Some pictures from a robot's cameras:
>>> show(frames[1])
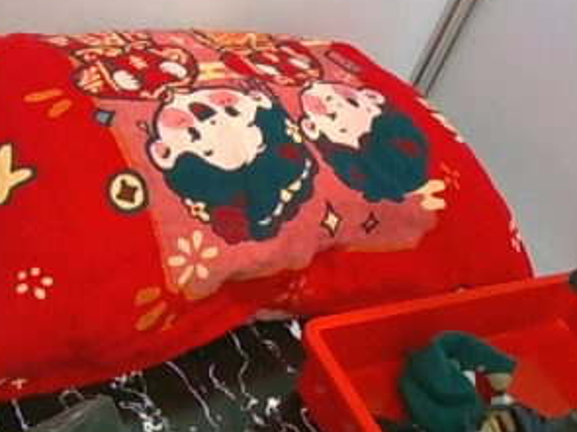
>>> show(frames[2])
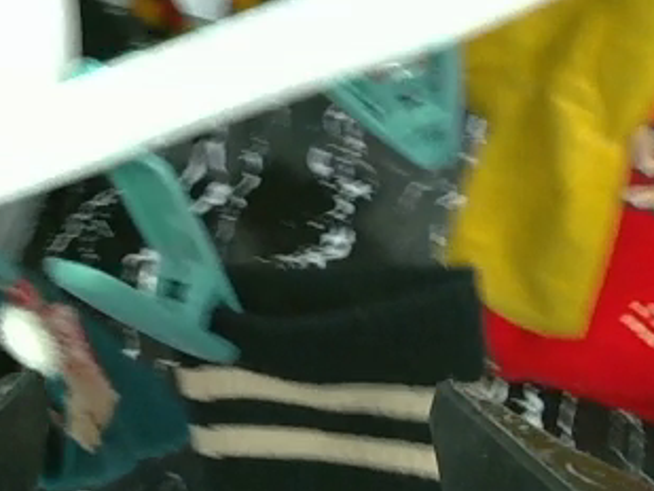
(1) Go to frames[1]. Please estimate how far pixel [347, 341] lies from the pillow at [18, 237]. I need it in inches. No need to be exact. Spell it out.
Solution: twelve inches
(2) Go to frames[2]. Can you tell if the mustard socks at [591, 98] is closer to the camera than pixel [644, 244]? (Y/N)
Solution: Y
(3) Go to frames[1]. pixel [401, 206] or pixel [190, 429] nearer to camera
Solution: pixel [190, 429]
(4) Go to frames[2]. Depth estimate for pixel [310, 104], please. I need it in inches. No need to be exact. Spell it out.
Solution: twenty-eight inches
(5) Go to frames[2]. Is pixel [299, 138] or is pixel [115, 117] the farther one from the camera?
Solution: pixel [299, 138]
